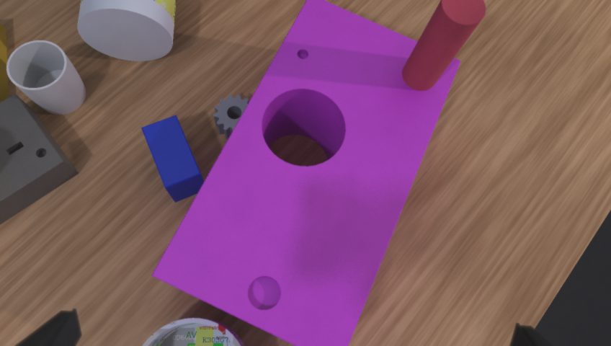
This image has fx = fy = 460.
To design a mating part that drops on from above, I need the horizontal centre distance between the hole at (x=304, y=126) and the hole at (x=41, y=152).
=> 17.1 cm.
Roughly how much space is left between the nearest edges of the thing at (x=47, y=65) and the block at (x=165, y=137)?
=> 6.3 cm.
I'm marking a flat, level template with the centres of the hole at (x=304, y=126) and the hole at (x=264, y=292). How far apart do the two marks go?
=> 10.0 cm.
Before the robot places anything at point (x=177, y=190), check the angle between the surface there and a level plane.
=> 90 deg.
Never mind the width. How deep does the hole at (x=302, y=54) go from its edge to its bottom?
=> 0.5 cm.
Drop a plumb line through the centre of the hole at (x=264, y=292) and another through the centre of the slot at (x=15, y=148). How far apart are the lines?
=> 19.2 cm.
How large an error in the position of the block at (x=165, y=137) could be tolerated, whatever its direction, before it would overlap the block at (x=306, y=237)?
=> 1.3 cm.
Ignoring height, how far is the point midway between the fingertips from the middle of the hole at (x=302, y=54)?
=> 16.5 cm.
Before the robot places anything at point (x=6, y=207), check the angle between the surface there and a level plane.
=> 90 deg.
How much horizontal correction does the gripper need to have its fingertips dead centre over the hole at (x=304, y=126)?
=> 11.5 cm.
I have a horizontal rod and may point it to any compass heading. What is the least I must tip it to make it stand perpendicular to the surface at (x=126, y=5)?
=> 76 deg.
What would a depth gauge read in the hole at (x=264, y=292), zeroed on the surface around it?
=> 0.6 cm.
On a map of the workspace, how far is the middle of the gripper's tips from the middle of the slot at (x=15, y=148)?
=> 20.6 cm.
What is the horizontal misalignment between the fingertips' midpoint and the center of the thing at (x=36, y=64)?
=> 23.2 cm.
